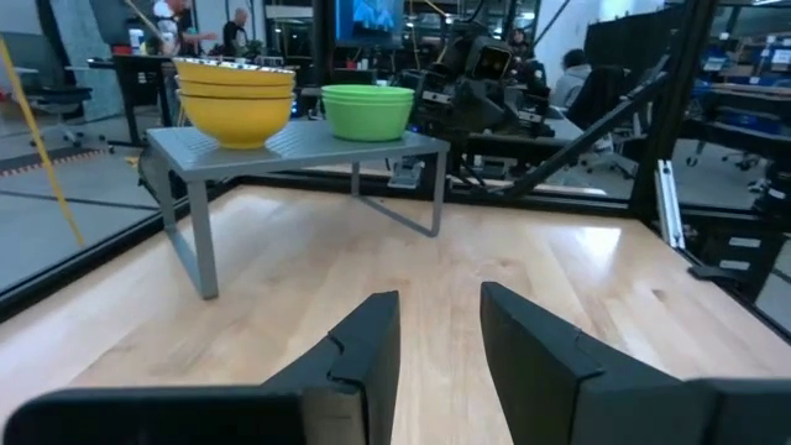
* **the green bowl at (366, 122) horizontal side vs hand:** left
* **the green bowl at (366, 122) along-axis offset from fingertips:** 38.8 cm
